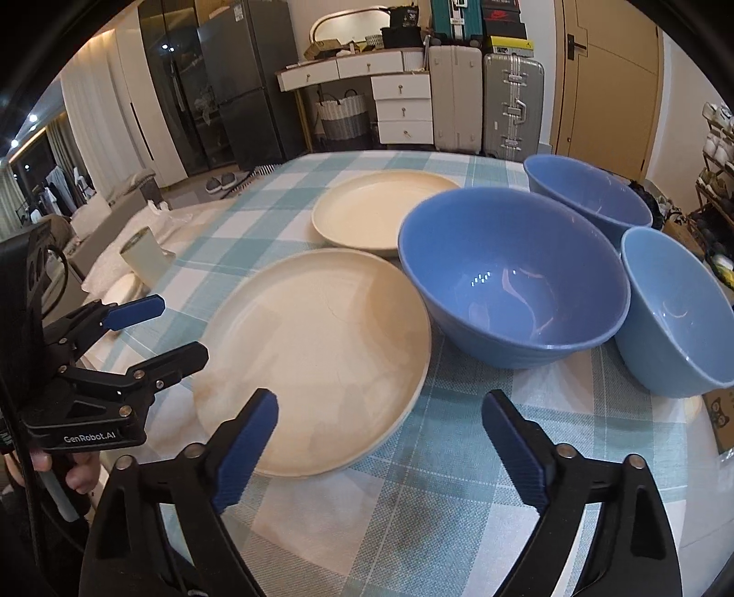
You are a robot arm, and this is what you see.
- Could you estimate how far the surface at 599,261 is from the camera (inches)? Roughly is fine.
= 7
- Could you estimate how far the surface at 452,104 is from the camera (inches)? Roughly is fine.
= 54
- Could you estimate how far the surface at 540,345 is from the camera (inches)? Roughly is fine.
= 5
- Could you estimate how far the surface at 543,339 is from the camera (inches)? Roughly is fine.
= 8
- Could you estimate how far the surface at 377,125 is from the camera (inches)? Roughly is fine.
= 70
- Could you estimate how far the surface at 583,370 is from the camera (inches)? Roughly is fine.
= 8
